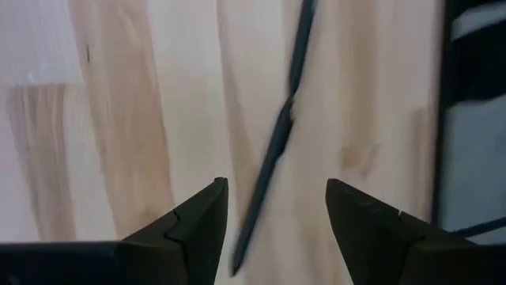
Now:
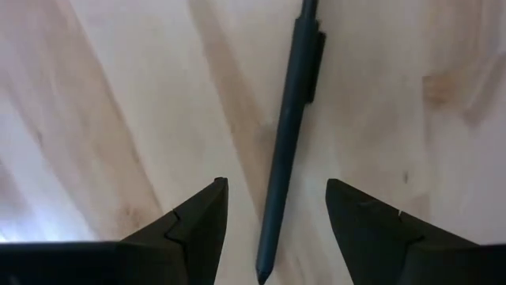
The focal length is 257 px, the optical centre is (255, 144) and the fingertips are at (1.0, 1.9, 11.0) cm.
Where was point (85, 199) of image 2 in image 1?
[121, 202]
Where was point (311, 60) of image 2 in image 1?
[286, 132]
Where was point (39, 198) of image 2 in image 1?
[85, 199]
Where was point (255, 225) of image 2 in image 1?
[237, 230]
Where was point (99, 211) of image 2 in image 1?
[127, 212]
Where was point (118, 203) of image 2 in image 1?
[143, 206]
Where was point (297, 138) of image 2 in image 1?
[271, 176]
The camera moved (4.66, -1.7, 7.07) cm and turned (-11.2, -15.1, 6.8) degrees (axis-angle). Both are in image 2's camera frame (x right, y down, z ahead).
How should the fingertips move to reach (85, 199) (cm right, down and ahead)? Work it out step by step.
Same point in image 1: (121, 202)
Lens distortion: small
With the camera's turn undone = (121, 202) rotated by (11.2, 15.1, -6.8) degrees = (205, 158)
Parallax in x = 205 - 85 = 120 px
Pixels from centre = 205 - 255 = -50 px
Depth = (focal length · move right - pixels from centre · move ahead) / parallax = (257 · 4.66 - (-50) · 7.07) / 120 = (1197.62 - (-353.5)) / 120 = 1551.12 / 120 = 12.9 cm
Right of the camera = (x - centre x) · depth / focal length = (85 - 255) · 12.9 / 257 = -8.5 cm
Down from the camera = (y - centre y) · depth / focal length = (199 - 144) · 12.9 / 257 = 2.8 cm
Offset = (right, down, depth) - fingertips = (-8.5, 2.8, 12.9) - (1.0, 1.9, 11.0) = (-9.5, 0.9, 1.9) cm
Between the fingers? no
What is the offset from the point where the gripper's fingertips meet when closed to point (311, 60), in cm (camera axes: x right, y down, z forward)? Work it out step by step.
Same point in image 1: (286, 132)
Lens distortion: small
With the camera's turn undone = (286, 132) rotated by (11.2, 15.1, -6.8) degrees = (356, 69)
Parallax in x = 356 - 311 = 45 px
Pixels from centre = 356 - 255 = 101 px
Depth = (focal length · move right - pixels from centre · move ahead) / parallax = (257 · 4.66 - 101 · 7.07) / 45 = (1197.62 - 714.07) / 45 = 483.55 / 45 = 10.7 cm
Right of the camera = (x - centre x) · depth / focal length = (311 - 255) · 10.7 / 257 = 2.3 cm
Down from the camera = (y - centre y) · depth / focal length = (60 - 144) · 10.7 / 257 = -3.5 cm
Offset = (right, down, depth) - fingertips = (2.3, -3.5, 10.7) - (1.0, 1.9, 11.0) = (1.3, -5.4, -0.3) cm
Between the fingers? no
